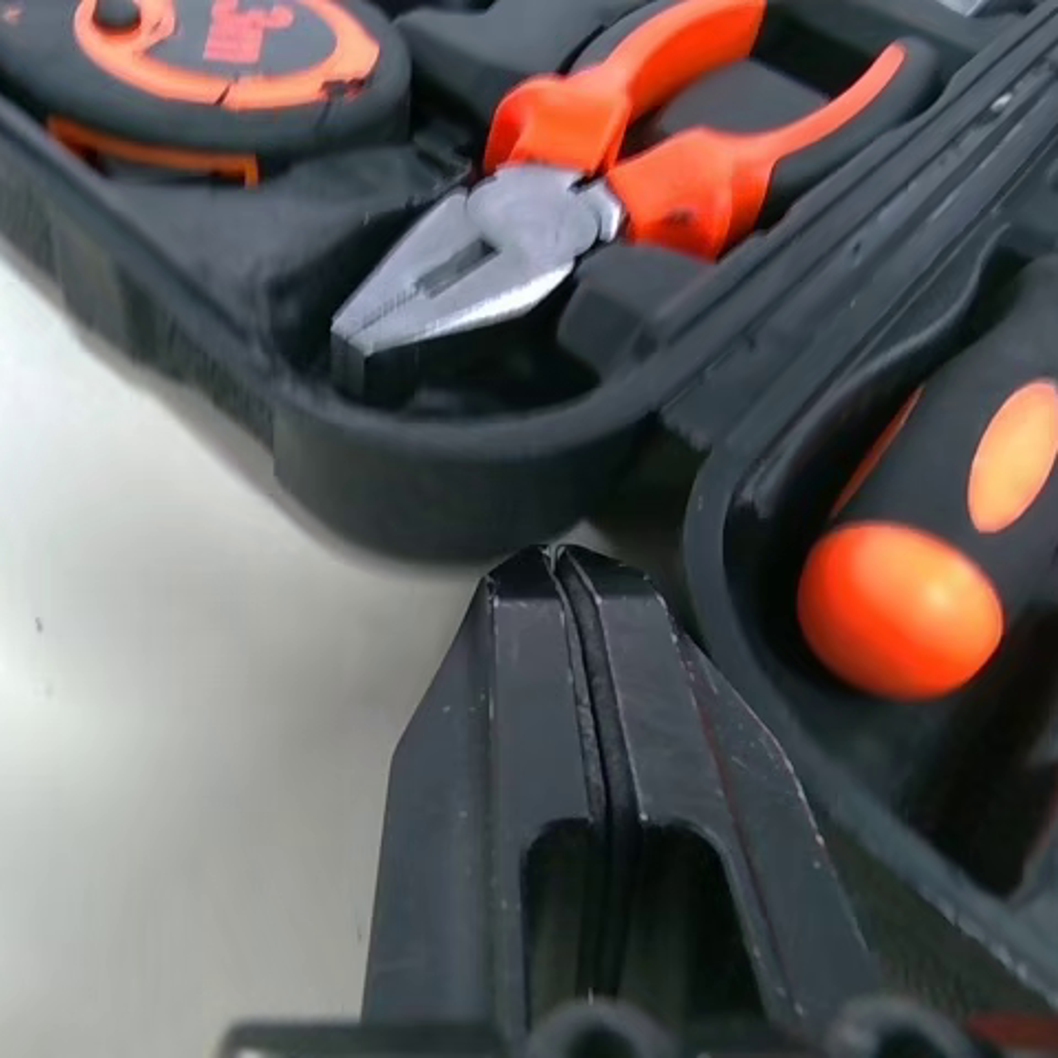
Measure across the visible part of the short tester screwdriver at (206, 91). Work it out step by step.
Real size ≈ 5.4 cm
Edges: (5, 91), (406, 91)
Size in the image = 406 - 5 = 401 px
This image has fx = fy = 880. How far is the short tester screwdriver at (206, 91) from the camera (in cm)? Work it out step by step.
Depth = focal length * real size / size in the image = 880 * 5.4 / 401 = 11.9 cm
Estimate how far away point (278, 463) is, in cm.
9.8
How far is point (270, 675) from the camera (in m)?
0.11
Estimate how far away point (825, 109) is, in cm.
13.8
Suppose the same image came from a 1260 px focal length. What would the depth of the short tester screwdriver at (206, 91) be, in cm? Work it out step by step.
Depth = focal length * real size / size in the image = 1260 * 5.4 / 401 = 17.0 cm
